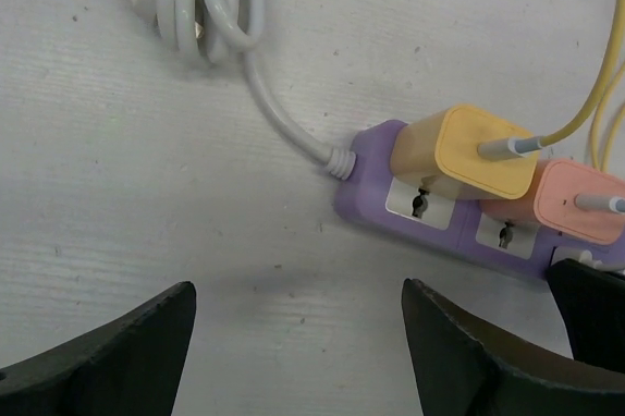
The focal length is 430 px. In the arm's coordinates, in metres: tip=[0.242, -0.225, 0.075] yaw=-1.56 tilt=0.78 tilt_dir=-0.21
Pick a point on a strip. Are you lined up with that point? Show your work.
Strip: pixel (365, 187)
Where the gripper would land if it went straight down: (275, 255)
Gap right in the image ~ 0.036 m
Gap up in the image ~ 0.035 m
Image right, in the arm's axes = (cos(yaw), sin(yaw)) = (cos(-1.56), sin(-1.56)) = (0.011, -1.000)
Image up, in the arm's axes = (-sin(yaw), cos(yaw)) = (1.000, 0.011)
Move = gap right * image right + gap up * image up = 0.036 * (0.011, -1.000) + 0.035 * (1.000, 0.011) = (0.035, -0.036) m
Goal = tip + move = (0.242, -0.225) + (0.035, -0.036) = (0.277, -0.261) m
Length of the move = sqrt(0.035**2 + (-0.036)**2) = 0.050 m
Lined up (within 0.02 m)? 0.050 >= 0.02, so no
